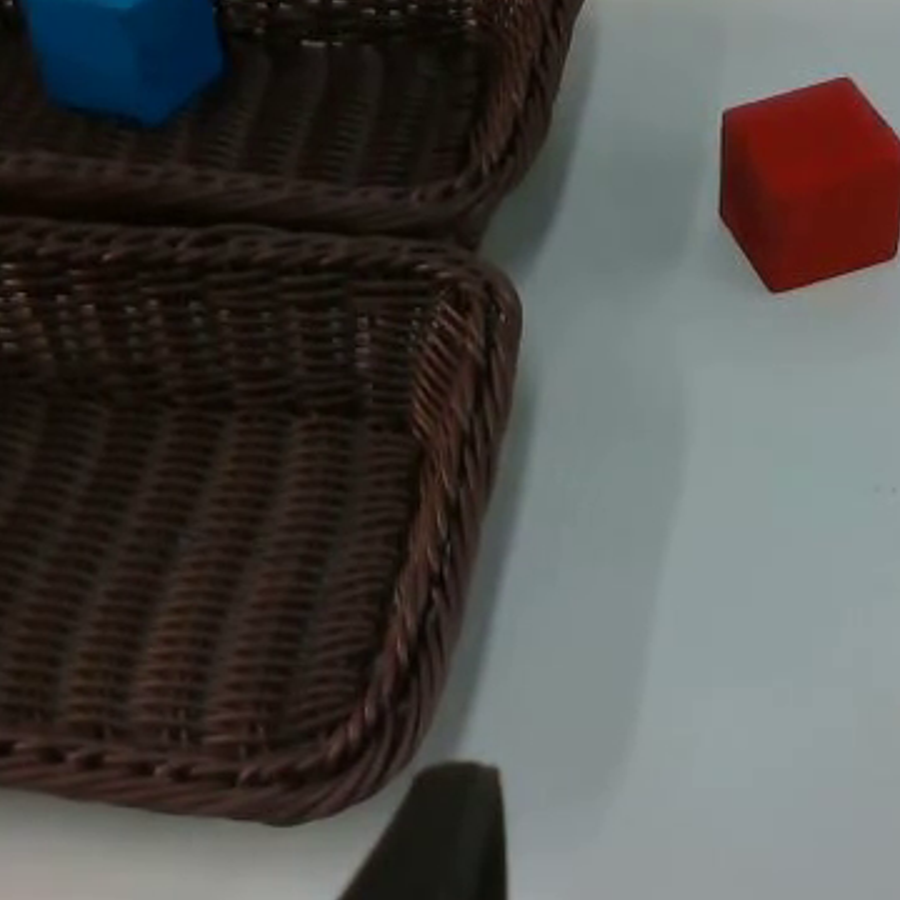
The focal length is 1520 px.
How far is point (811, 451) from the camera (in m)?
0.49
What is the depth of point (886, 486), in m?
0.48
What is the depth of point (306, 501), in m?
0.47
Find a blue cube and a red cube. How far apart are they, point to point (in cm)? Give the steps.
Blue cube: at (118, 13), depth ≈ 55.7 cm
Red cube: at (813, 163), depth ≈ 51.2 cm
Gap in the image plane ≈ 25.3 cm
Depth gap = 55.7 − 51.2 = 4.5 cm
Total distance = √(gap in the image plane² + depth gap²) = √(25.3² + 4.5²) = 25.7 cm
